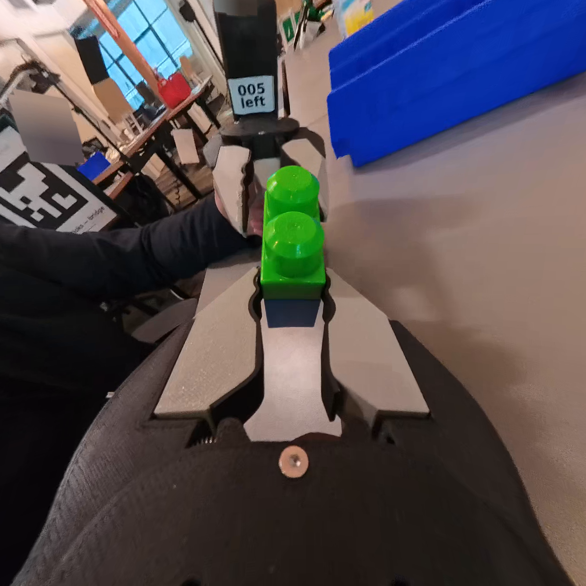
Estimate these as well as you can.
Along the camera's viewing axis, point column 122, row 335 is 410 mm out.
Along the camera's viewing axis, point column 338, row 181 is 360 mm out.
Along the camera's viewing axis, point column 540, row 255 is 176 mm out.
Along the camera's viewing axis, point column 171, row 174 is 4144 mm out.
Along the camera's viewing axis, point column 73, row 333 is 341 mm out.
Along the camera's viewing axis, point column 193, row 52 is 4734 mm out.
